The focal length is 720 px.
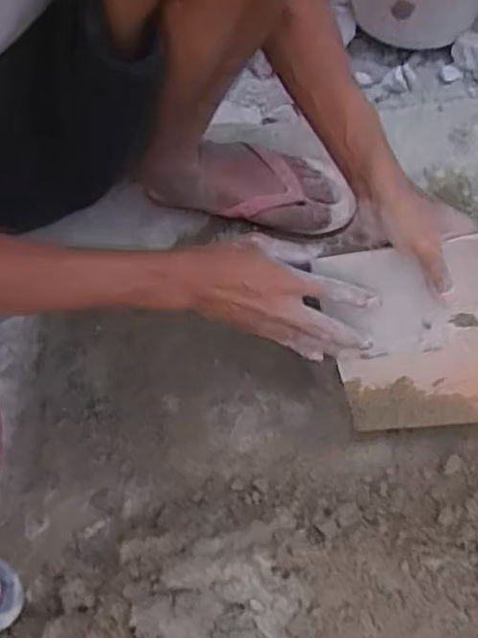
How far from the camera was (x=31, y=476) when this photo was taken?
0.81 metres

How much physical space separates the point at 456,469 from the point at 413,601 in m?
0.15

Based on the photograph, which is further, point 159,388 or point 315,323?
point 159,388

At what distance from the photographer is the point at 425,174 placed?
2.687 feet

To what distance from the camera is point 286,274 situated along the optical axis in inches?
25.06

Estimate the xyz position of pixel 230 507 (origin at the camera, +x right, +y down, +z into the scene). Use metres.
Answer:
(-0.008, 0.194, 0.745)

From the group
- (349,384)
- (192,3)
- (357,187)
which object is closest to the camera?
(192,3)

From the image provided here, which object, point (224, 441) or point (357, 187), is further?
point (224, 441)

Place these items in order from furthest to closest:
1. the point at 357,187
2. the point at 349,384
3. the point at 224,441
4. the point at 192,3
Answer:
the point at 224,441
the point at 349,384
the point at 357,187
the point at 192,3

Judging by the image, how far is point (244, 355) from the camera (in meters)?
0.85

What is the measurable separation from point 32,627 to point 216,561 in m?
0.18

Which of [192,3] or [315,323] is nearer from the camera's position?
[192,3]

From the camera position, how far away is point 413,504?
2.397 ft

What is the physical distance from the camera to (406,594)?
0.66 meters

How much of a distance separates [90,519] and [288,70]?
503 mm

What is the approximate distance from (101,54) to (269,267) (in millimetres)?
218

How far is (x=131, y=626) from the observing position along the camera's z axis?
0.64 m

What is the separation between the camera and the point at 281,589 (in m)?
0.67

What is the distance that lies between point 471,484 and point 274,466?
208 mm

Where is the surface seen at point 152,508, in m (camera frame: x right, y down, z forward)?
(-0.092, 0.203, 0.782)

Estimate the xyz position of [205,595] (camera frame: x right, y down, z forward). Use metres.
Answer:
(-0.030, 0.251, 0.659)

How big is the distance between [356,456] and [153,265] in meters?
0.32

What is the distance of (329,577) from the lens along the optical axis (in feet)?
2.27
